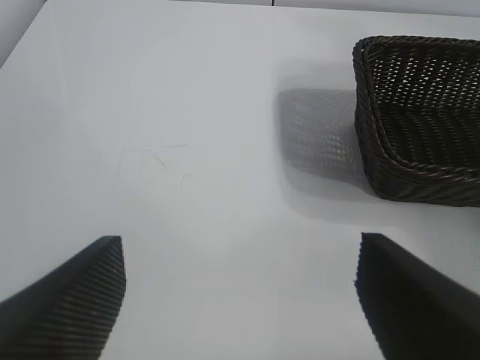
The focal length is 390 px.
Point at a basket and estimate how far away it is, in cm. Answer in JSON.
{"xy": [417, 112], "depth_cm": 51.3}
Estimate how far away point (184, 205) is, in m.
0.410
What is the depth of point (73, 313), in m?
0.078
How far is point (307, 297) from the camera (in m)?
0.356
